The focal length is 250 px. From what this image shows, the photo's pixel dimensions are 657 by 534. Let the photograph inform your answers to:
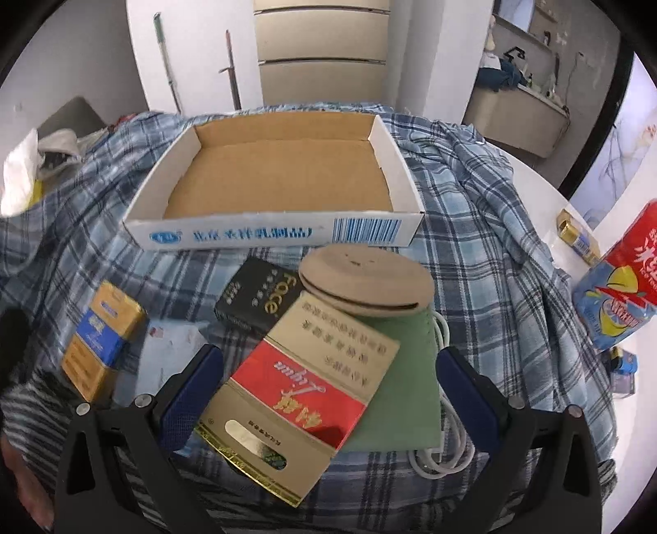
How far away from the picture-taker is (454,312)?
0.172 meters

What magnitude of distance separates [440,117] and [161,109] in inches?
69.28

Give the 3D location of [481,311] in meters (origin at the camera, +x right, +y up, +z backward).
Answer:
(0.120, -0.030, -0.171)

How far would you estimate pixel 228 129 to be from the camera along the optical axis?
0.265 m

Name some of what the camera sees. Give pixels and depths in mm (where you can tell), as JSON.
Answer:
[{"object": "green pouch", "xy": [403, 394], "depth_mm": 121}, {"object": "empty cardboard tray", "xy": [279, 236], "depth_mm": 183}, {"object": "tan round case", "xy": [366, 284], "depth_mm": 128}, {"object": "red-and-gold Liyun pack", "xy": [304, 394], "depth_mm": 93}, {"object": "orange-and-blue Liyun pack", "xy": [101, 337]}, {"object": "blue plaid cloth", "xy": [485, 230], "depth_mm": 212}]

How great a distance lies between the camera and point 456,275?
19.0 centimetres

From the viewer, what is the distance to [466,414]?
72 millimetres

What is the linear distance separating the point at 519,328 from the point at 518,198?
0.136m

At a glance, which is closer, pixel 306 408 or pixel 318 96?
pixel 306 408

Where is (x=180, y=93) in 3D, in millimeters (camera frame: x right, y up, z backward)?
(-965, 1179, -1118)

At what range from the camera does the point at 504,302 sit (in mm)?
170

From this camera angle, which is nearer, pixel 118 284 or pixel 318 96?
pixel 118 284

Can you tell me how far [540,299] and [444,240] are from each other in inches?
4.07

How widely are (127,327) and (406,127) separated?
38.8cm

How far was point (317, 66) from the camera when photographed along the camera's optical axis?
0.768 m

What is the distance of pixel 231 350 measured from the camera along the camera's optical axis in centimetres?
15.3

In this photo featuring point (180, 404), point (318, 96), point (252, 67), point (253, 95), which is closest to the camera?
point (180, 404)

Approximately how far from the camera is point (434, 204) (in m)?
0.235
